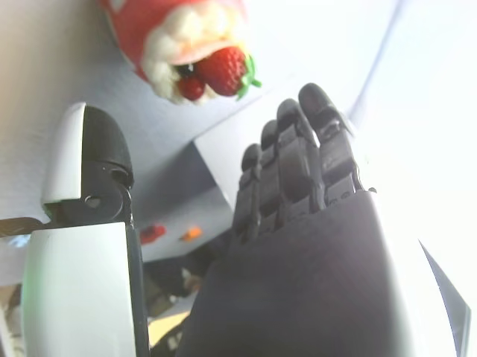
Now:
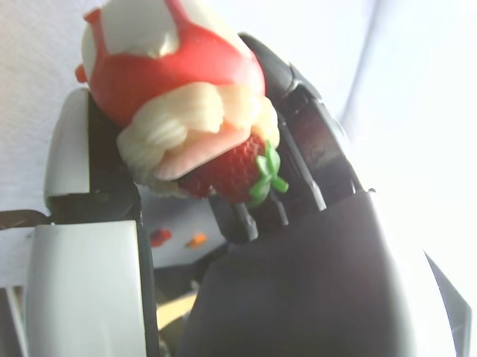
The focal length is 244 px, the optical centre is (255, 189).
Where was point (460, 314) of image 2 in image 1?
[460, 315]
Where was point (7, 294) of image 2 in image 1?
out of view
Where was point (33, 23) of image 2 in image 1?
out of view
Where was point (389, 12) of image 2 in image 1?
out of view
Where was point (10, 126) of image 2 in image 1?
out of view
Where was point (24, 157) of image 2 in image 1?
out of view
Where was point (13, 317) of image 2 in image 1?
out of view
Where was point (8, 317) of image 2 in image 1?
out of view
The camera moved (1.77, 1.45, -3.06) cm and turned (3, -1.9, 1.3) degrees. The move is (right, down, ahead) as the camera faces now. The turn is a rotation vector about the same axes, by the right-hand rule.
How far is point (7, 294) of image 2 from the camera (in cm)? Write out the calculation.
In image 1: out of view, so can't triangulate
Depth ~ 52.9 cm
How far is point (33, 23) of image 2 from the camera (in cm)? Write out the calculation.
In image 1: out of view, so can't triangulate
Depth ~ 12.4 cm
